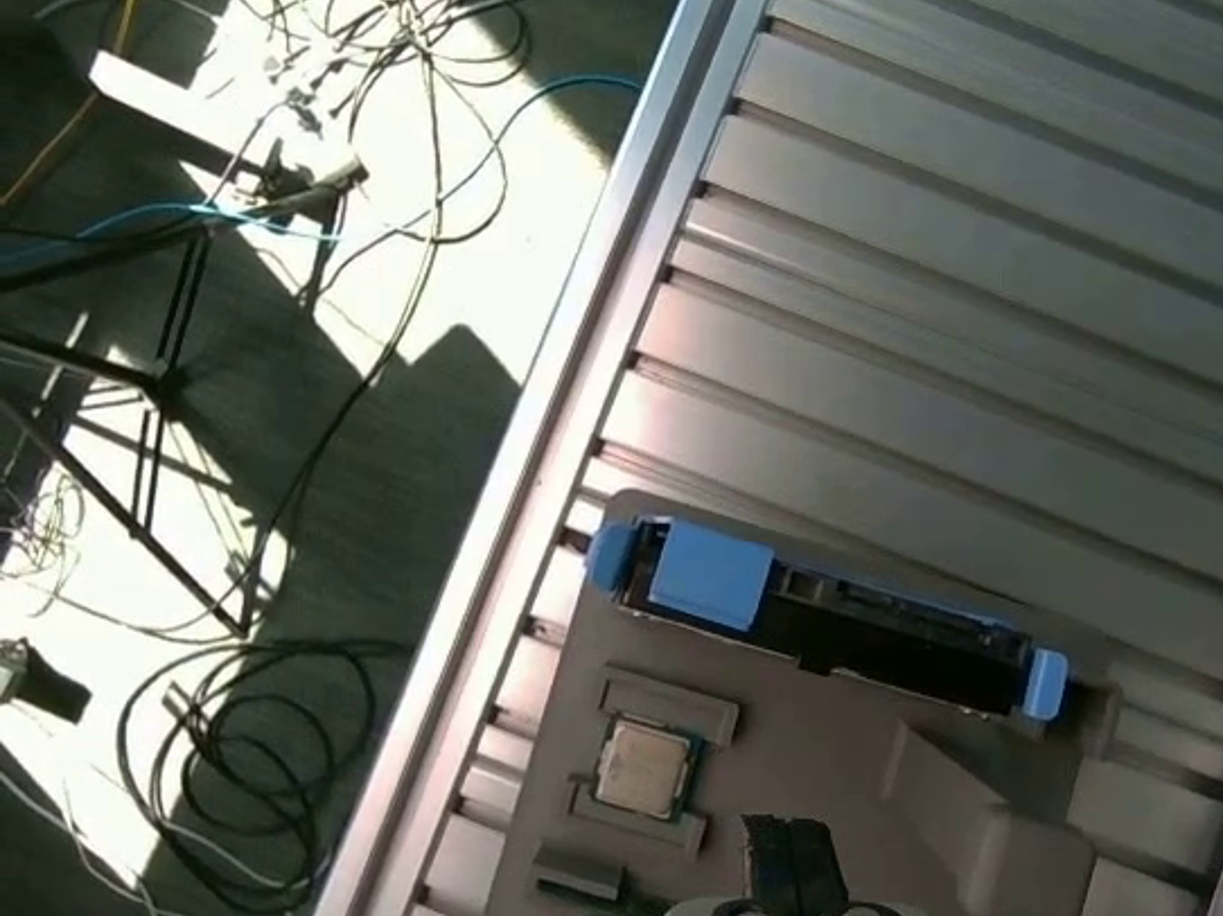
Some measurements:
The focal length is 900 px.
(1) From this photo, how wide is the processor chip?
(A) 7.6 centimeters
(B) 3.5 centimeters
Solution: (B)
